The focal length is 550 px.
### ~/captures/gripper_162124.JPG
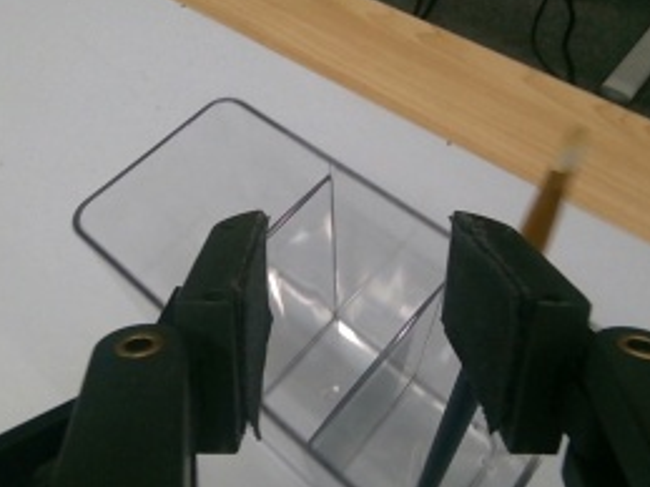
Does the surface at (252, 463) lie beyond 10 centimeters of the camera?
Yes.
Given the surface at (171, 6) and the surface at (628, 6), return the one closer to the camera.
The surface at (171, 6).
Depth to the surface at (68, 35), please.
34.5 centimeters.
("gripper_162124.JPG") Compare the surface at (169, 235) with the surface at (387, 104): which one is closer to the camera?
The surface at (169, 235).
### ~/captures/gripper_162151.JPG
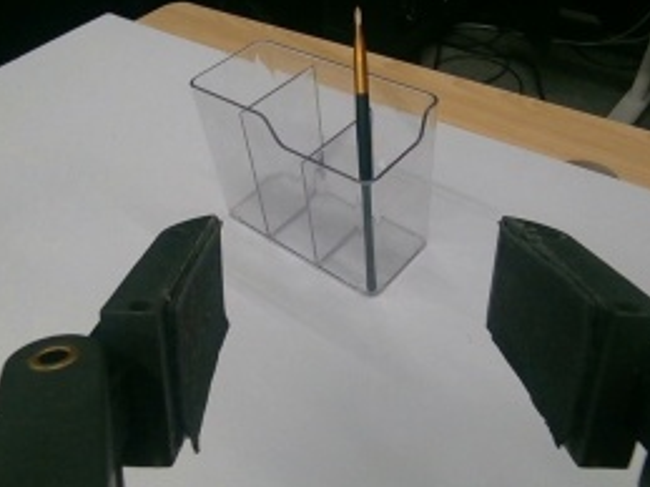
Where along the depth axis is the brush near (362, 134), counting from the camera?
29.4 centimeters.
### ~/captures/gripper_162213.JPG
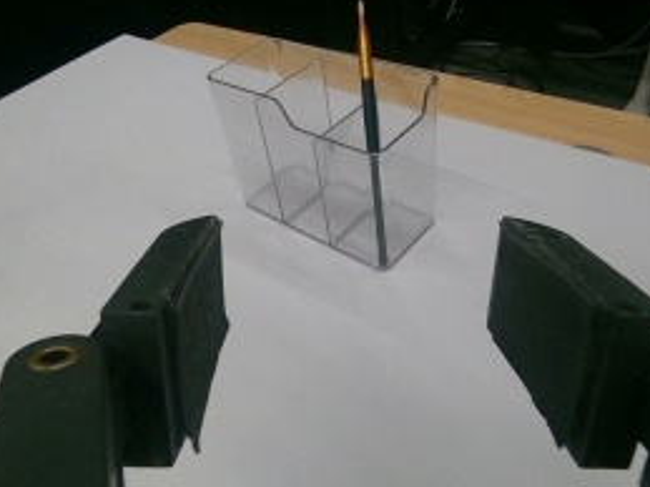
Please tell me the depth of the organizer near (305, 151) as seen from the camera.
30.7 centimeters.
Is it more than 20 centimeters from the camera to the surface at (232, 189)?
Yes.
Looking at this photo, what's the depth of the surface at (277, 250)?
36.0 centimeters.
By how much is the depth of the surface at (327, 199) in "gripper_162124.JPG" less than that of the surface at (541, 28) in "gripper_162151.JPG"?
155.2 centimeters.
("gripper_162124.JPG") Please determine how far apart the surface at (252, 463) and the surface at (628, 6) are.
165.7 centimeters.
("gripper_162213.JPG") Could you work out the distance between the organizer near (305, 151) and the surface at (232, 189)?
12.5 centimeters.
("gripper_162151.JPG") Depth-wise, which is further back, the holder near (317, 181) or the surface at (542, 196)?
The surface at (542, 196).
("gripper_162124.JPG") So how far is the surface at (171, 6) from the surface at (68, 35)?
6.8 centimeters.
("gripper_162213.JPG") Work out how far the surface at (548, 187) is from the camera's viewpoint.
37.1 centimeters.
